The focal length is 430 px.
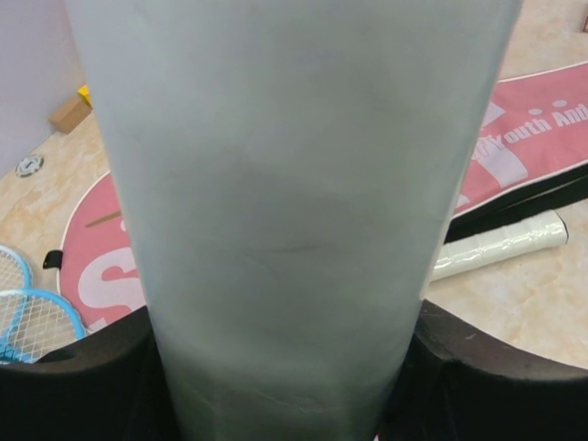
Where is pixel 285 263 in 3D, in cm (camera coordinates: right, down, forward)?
(-0.1, 0.6, 6.5)

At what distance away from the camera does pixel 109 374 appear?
0.070 metres

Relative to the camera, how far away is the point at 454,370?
0.070 metres

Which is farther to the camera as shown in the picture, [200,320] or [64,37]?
[64,37]

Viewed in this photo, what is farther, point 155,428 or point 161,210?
point 155,428

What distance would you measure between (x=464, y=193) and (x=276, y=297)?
358 millimetres

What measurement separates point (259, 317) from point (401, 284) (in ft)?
0.081

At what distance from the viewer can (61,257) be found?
43.9 centimetres

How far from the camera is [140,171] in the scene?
0.202 feet

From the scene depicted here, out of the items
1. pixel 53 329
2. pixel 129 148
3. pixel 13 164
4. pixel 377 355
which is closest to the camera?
pixel 129 148

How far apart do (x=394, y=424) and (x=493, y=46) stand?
0.263 feet

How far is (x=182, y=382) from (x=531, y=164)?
0.384 meters

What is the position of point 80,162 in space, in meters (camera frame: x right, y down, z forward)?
(-0.286, -0.078, 0.571)

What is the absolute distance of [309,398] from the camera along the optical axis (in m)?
0.084

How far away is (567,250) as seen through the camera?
36.0 cm

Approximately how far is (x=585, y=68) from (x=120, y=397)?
529 mm

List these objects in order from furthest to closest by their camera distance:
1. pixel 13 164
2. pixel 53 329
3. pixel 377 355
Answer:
pixel 13 164, pixel 53 329, pixel 377 355

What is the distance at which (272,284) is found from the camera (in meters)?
0.067

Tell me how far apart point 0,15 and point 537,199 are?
640mm

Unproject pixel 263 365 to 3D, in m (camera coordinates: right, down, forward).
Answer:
(-0.006, 0.027, 0.079)

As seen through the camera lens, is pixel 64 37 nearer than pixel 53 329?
No

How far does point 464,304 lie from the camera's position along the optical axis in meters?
0.351

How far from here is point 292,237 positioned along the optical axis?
62 mm
